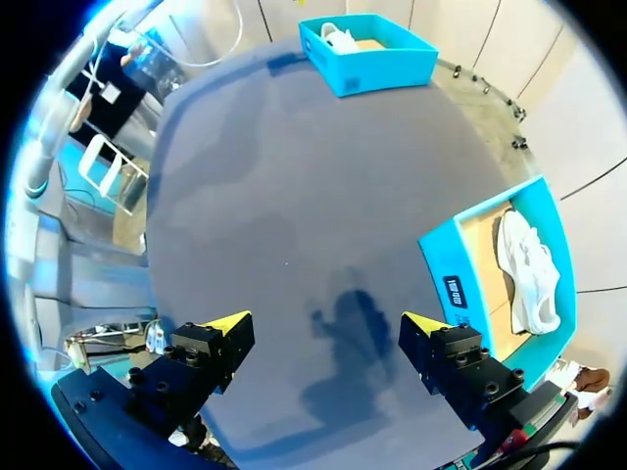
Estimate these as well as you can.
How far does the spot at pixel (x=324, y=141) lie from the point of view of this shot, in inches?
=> About 16.6in from the camera.
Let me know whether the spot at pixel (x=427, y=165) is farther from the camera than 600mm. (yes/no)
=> no
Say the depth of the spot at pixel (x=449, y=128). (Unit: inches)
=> Around 16.1in.
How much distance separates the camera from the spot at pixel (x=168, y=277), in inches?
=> 15.5in, roughly.
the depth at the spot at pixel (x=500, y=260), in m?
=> The camera is 0.323m from the spot at pixel (x=500, y=260).
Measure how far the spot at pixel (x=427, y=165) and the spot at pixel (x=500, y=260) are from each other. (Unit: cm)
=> Best guess: 26.3cm.
